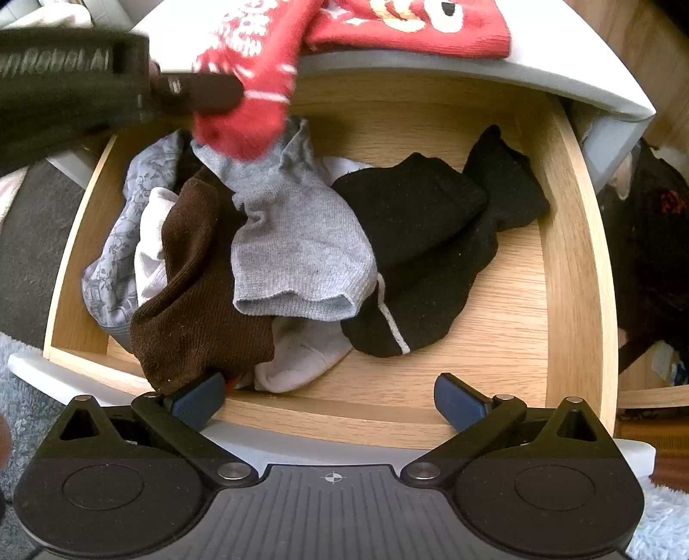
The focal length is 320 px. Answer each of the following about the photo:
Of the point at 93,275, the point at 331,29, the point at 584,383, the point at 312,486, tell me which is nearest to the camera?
the point at 312,486

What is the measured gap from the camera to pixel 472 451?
0.061 meters

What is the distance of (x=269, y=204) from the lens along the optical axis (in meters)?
0.164

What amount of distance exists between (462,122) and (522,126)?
53 millimetres

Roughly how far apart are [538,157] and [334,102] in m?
0.180

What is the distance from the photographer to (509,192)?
0.566ft

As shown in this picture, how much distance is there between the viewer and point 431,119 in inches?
9.02

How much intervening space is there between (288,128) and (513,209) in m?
0.159

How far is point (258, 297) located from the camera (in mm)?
136

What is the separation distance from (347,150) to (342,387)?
17.9 centimetres

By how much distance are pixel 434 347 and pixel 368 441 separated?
0.279ft

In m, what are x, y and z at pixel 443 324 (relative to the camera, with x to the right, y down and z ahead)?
(0.068, 0.014, 0.182)

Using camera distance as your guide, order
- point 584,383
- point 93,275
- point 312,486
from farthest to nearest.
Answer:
point 93,275 > point 584,383 > point 312,486

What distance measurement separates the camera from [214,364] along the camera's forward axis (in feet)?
0.442

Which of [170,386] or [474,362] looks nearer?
[170,386]

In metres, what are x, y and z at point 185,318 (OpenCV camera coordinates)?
(-0.064, 0.008, 0.133)

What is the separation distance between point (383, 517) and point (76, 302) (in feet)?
0.859

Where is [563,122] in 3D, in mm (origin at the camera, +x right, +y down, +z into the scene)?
(154, -117, 143)

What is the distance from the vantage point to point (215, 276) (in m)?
0.139

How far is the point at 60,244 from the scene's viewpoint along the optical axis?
0.816 feet

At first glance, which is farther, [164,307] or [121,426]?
[164,307]

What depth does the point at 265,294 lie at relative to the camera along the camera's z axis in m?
0.137
